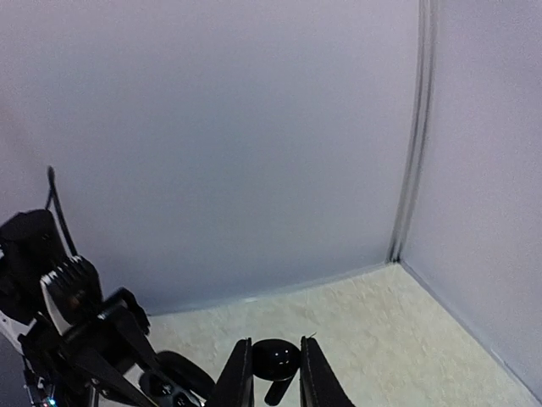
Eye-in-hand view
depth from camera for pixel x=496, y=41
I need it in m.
Somewhere near 0.345m.

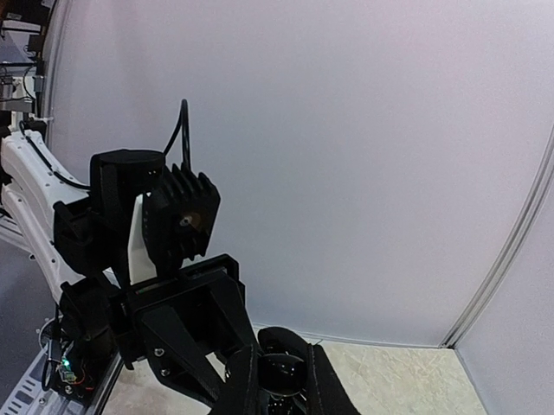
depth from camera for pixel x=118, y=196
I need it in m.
Somewhere near 0.203m.

